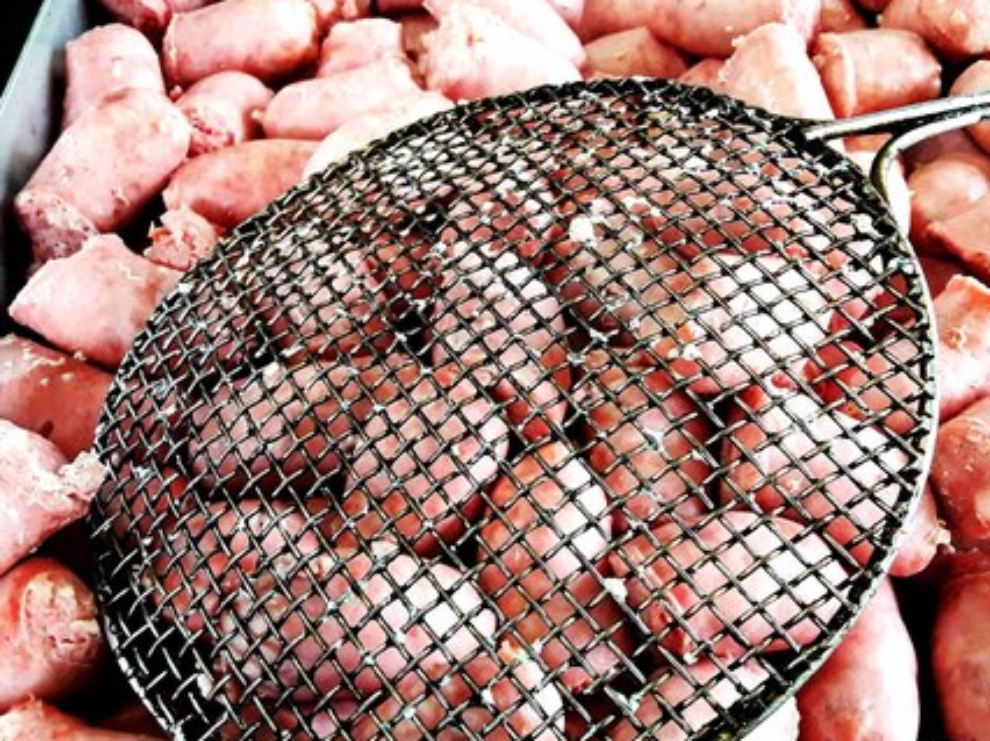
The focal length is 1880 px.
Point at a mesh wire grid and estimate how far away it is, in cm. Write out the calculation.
Location: (514, 463)
Endpoints: (138, 686), (898, 233)
Size in pixels = √((898 − 138)² + (686 − 233)²) = 885 px
Real size ≈ 22.6 cm
Distance = focal length × real size / size in pixels = 1880 × 22.6 / 885 = 48.0 cm
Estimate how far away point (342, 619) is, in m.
0.457
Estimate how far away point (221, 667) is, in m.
0.468
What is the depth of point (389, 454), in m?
0.483
